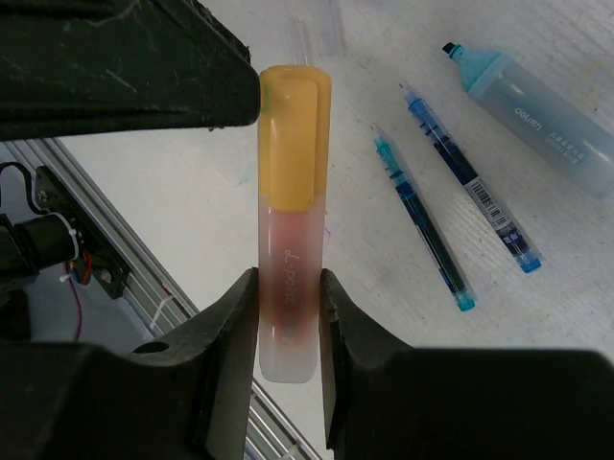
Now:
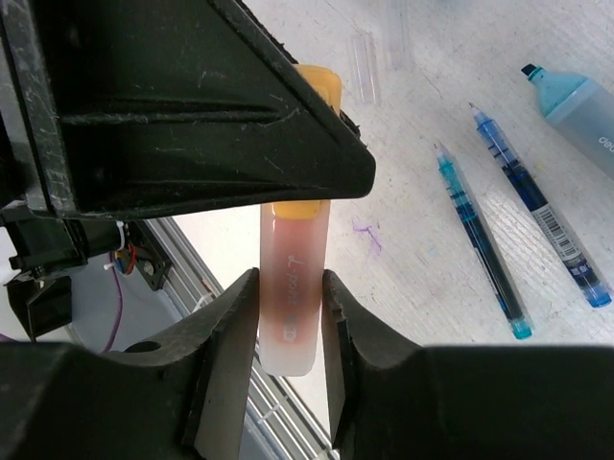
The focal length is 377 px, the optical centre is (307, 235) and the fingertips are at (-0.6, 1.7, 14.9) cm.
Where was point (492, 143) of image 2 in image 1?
[423, 121]
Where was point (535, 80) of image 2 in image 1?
[456, 58]
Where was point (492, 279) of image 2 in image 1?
[434, 254]
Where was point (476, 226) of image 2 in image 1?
[415, 204]
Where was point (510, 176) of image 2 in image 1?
[442, 152]
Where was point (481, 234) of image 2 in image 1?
[420, 211]
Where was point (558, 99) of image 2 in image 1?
[477, 74]
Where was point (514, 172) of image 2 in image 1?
[445, 148]
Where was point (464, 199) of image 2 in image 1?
[402, 178]
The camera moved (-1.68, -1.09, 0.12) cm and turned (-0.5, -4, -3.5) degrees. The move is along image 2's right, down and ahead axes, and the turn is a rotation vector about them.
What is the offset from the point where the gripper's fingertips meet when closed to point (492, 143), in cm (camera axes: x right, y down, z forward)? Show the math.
Match in image 1: (423, 121)
Lens distortion: small
Without the rotation = (423, 121) rotated by (0.5, 4, 3.5) degrees = (460, 123)
Disparity in x = 460 - 492 = -32 px
Pixels from centre = 460 - 307 = 153 px
Depth = (focal length * move right - pixels from centre * move ahead) / disparity = (377 * (-1.68) - 153 * 0.12) / (-32) = (-633.36 - 18.36) / (-32) = -651.72 / (-32) = 20.4 cm
Right of the camera = (x - centre x) * depth / focal length = (492 - 307) * 20.4 / 377 = 10.0 cm
Down from the camera = (y - centre y) * depth / focal length = (143 - 235) * 20.4 / 377 = -5.0 cm
From the fingertips = (right, down, depth) - fingertips = (10.0, -5.0, 20.4) - (-0.6, 1.7, 14.9) = (10.6, -6.7, 5.5) cm
Between the fingers? no
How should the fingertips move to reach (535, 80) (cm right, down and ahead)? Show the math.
Match in image 1: (456, 58)
Lens distortion: small
Without the rotation = (456, 58) rotated by (0.5, 4, 3.5) degrees = (499, 59)
Disparity in x = 499 - 535 = -36 px
Pixels from centre = 499 - 307 = 192 px
Depth = (focal length * move right - pixels from centre * move ahead) / disparity = (377 * (-1.68) - 192 * 0.12) / (-36) = (-633.36 - 23.04) / (-36) = -656.4 / (-36) = 18.2 cm
Right of the camera ~ 11.2 cm
Down from the camera ~ -7.6 cm
From the fingertips = (right, down, depth) - fingertips = (11.2, -7.6, 18.2) - (-0.6, 1.7, 14.9) = (11.8, -9.3, 3.3) cm
Between the fingers? no
